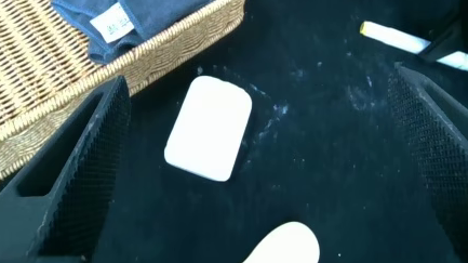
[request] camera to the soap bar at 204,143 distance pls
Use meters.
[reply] 0.30 meters.
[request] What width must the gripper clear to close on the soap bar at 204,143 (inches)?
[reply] 2 inches.
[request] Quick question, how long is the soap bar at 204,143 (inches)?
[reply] 3 inches.
